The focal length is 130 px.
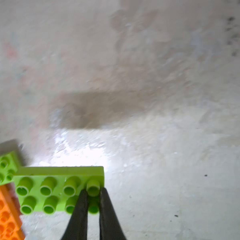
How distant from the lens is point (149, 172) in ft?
0.603

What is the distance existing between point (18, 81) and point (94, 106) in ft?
0.300

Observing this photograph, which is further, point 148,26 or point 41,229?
point 41,229

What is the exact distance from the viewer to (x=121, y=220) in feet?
0.637

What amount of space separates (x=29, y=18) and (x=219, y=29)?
19.5 cm

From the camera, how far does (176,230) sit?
210 millimetres

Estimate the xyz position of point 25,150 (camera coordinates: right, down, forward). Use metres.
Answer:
(-0.120, 0.036, 0.152)

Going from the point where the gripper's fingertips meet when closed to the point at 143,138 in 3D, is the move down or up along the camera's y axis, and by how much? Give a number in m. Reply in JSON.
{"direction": "up", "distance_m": 0.029}

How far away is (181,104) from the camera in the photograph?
6.70 inches

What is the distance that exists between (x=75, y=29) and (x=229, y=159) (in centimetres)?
22.8

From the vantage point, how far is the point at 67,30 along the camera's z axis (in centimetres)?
13.3

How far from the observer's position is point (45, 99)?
143 millimetres

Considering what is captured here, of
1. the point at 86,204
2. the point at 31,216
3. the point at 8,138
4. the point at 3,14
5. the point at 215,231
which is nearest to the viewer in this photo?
the point at 86,204

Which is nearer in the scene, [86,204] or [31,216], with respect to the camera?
[86,204]

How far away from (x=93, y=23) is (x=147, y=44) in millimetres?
60

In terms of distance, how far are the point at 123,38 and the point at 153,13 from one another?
0.036m

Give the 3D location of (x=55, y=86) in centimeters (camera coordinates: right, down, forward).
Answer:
(-7.4, -3.6, 14.2)

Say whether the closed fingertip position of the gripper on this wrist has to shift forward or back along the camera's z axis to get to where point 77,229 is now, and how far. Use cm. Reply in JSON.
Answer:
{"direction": "back", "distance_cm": 3.4}

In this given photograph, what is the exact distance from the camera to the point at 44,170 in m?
0.091

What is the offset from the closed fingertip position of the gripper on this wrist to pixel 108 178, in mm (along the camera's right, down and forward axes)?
(3, 21, 83)

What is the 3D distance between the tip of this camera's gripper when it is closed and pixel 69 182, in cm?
1.9

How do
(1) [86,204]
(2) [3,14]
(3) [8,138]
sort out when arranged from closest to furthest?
1. (1) [86,204]
2. (2) [3,14]
3. (3) [8,138]

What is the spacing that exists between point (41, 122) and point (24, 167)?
6.9 cm

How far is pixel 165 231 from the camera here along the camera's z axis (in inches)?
8.20

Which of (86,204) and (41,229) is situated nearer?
(86,204)

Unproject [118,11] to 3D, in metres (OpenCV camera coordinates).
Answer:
(-0.002, -0.103, 0.139)

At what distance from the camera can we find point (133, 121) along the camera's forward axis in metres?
0.165
